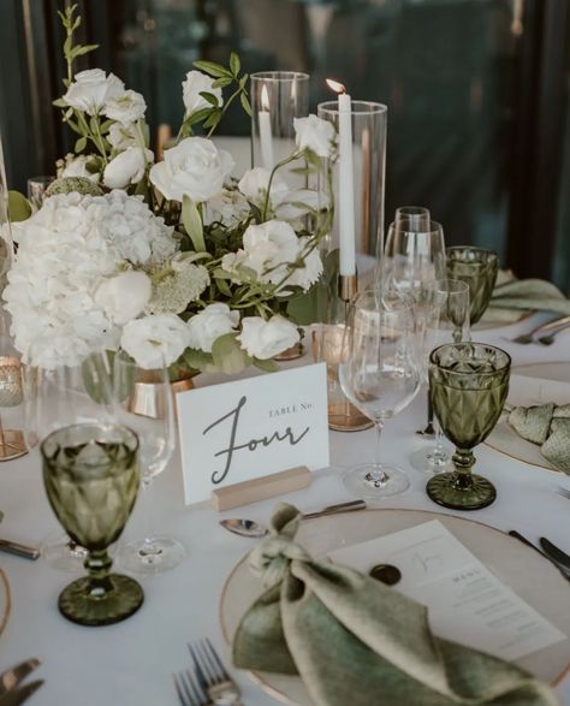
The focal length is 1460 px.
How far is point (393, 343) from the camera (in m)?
1.445
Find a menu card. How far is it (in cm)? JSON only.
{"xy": [456, 592], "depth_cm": 127.4}
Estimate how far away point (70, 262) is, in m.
1.371
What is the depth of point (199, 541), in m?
1.380
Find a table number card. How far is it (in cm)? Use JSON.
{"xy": [253, 428], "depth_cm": 145.4}
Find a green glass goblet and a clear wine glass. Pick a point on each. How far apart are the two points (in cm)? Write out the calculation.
Green glass goblet: at (94, 512), depth ≈ 121.9 cm
Clear wine glass: at (154, 455), depth ≈ 132.1 cm
Difference across the image ≈ 5.8 cm
Depth difference = 132.1 − 121.9 = 10.2 cm
Total distance = √(difference across the image² + depth difference²) = √(5.8² + 10.2²) = 11.7 cm
